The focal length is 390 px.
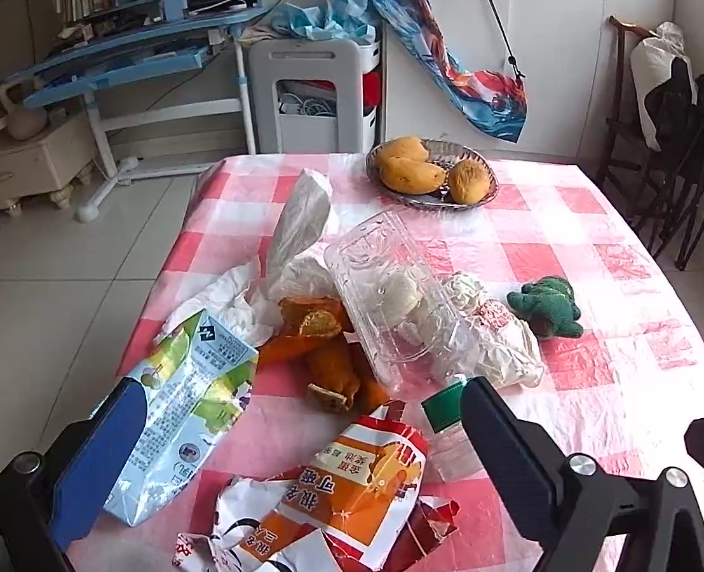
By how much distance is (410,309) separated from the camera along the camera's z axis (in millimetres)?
222

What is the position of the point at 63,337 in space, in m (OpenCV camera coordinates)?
(-0.711, 0.137, 0.780)

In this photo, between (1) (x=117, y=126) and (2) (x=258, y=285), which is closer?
(2) (x=258, y=285)

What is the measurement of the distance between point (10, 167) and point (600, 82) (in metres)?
2.26

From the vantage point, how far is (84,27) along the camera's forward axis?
2.912ft

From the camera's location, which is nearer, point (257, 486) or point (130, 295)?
point (257, 486)

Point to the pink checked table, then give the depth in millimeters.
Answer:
(589, 253), 353 millimeters

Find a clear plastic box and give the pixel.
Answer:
(385, 291)

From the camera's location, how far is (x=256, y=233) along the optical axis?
361 mm

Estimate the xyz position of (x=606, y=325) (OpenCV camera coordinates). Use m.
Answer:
(0.221, 0.035, 0.285)

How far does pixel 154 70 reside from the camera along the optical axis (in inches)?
29.87

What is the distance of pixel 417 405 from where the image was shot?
23.8 centimetres

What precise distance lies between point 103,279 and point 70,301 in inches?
4.59

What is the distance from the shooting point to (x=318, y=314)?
0.24m

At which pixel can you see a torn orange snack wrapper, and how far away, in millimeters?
[336,513], 159 millimeters

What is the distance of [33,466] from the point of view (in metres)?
0.05

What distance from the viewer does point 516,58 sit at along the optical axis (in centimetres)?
106.6

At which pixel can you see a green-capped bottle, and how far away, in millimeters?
[443, 418], 193 millimeters

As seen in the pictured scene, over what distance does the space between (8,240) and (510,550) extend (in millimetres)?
1688

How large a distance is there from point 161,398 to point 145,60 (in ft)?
3.09

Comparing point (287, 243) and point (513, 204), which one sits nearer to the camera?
point (287, 243)
